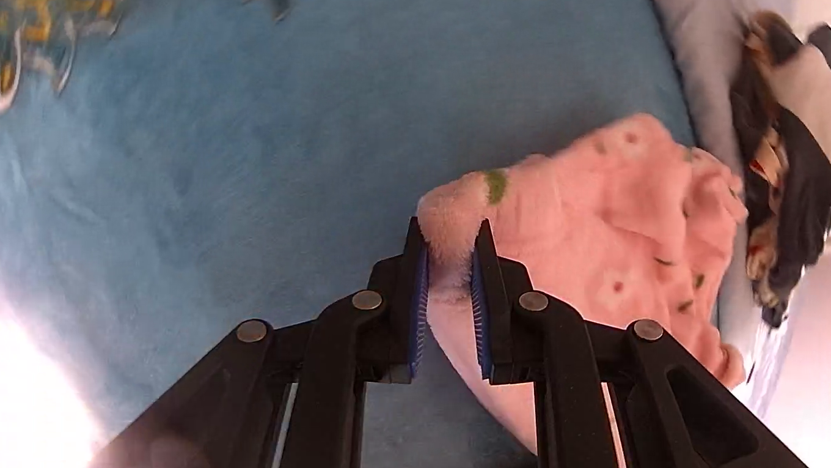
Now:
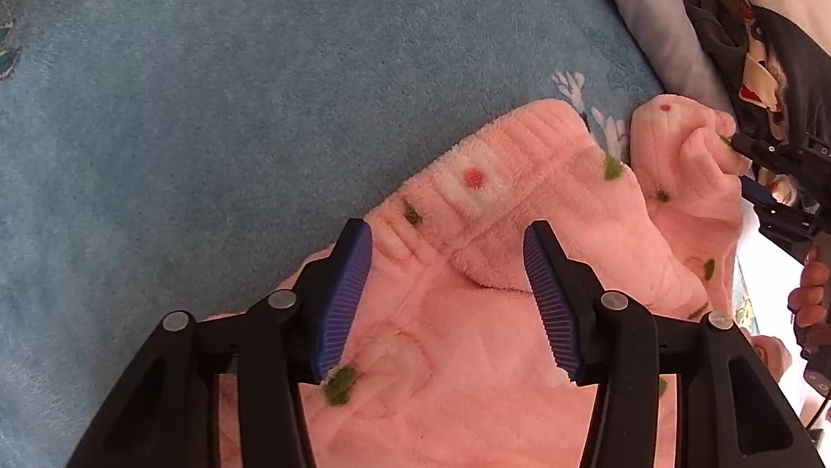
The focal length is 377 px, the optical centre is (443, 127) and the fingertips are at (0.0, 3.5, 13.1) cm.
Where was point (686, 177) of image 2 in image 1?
[701, 207]
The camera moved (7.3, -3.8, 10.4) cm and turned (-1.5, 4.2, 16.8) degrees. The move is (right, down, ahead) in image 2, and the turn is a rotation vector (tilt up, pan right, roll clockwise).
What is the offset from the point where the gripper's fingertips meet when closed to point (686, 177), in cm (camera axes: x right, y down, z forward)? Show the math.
In image 1: (701, 207)
Lens distortion: too large to triangulate
Estimated depth ≈ 21.8 cm
Right of the camera ≈ 16.7 cm
Down from the camera ≈ 3.4 cm
Offset = (right, down, depth) − fingertips = (16.7, 3.4, 21.8) − (0.0, 3.5, 13.1) = (16.7, -0.1, 8.7) cm
If I closed now, would that point be between the fingertips? no
